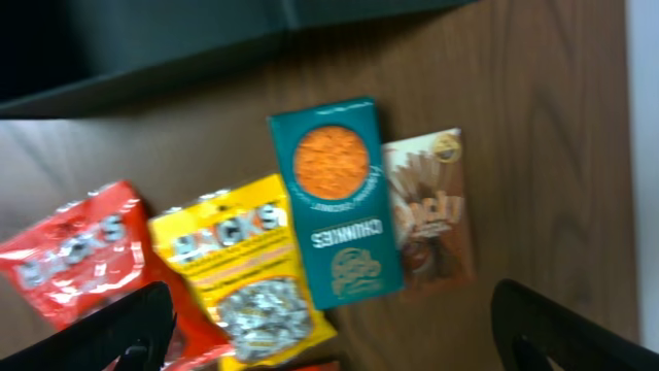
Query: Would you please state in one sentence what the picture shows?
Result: The picture shows an assortment of packaged snacks on a brown surface, seen from a camera mounted near a gripper.
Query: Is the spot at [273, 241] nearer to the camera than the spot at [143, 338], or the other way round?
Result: That's the spot at [143, 338].
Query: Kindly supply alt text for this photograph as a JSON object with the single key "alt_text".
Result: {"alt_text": "Colourful snack packets and boxes on a dark brown surface, viewed between two dark gripper fingers."}
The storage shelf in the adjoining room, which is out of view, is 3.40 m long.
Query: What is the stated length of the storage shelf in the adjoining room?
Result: 3.40 m
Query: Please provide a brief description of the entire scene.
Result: Several packaged snacks, including a red packet, a yellow packet, a teal box and a brown box, lie on a dark brown wooden-looking surface. A dark container or similar object occupies the upper left, and dark gripper fingers are visible at the lower edge of the image.
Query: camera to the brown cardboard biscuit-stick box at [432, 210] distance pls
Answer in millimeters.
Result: It's 299 millimetres away.
